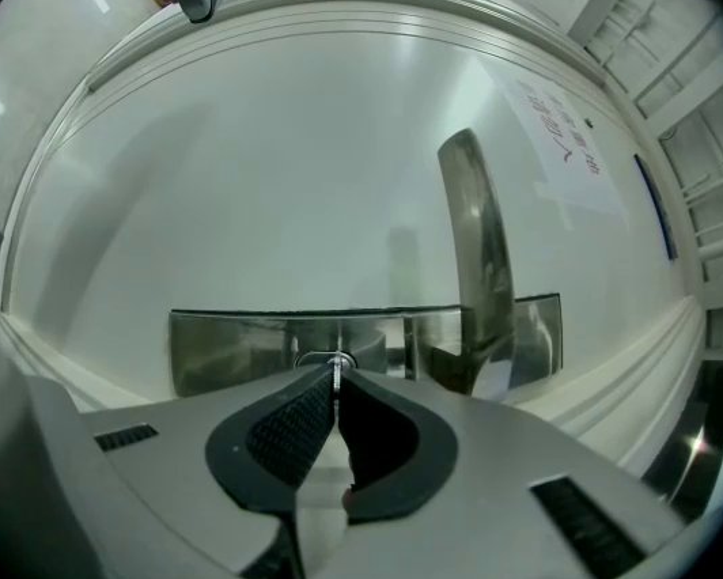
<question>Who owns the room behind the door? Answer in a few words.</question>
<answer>Can't tell from the photo.</answer>
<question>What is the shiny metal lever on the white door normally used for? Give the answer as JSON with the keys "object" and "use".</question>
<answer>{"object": "door handle", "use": "opening and closing the door"}</answer>
<question>Is point (x=224, y=185) less than 0.3 m out from the lens? Answer yes or no.</question>
<answer>Yes</answer>
<question>How far is point (x=518, y=354) located from the lock @ (x=231, y=348)? Tell me briefly.</question>
<answer>About 0.214 m, straight-line.</answer>
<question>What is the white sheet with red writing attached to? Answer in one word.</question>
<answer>Door</answer>
